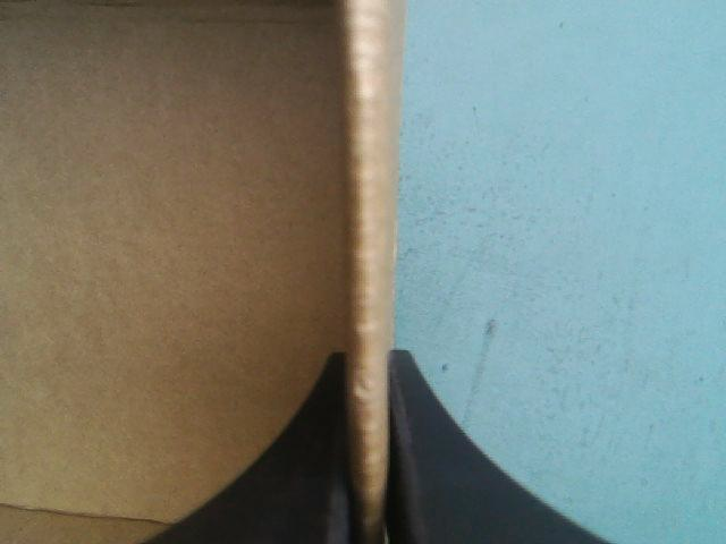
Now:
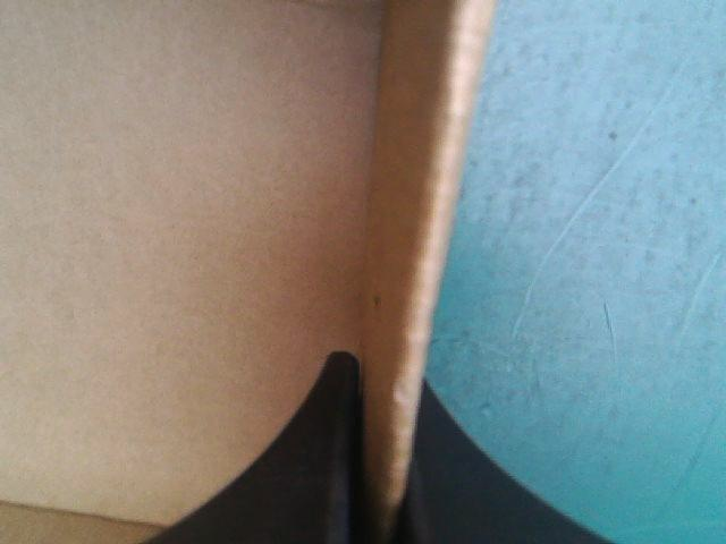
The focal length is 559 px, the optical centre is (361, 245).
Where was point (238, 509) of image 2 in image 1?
on the gripper
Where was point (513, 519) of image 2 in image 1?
on the gripper
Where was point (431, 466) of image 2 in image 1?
on the gripper
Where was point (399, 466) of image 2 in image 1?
on the gripper
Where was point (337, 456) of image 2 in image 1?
on the gripper
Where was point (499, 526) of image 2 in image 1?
on the gripper
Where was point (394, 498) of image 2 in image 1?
on the gripper
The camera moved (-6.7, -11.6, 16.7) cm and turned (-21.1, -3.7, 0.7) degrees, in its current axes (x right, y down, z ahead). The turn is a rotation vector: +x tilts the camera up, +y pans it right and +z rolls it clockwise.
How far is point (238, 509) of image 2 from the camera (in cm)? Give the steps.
Same point in image 1: it moves with the camera, so can't triangulate
Depth by eye ~ 6.6 cm
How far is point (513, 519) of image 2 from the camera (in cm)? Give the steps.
Same point in image 1: it moves with the camera, so can't triangulate
Depth by eye ~ 6.3 cm
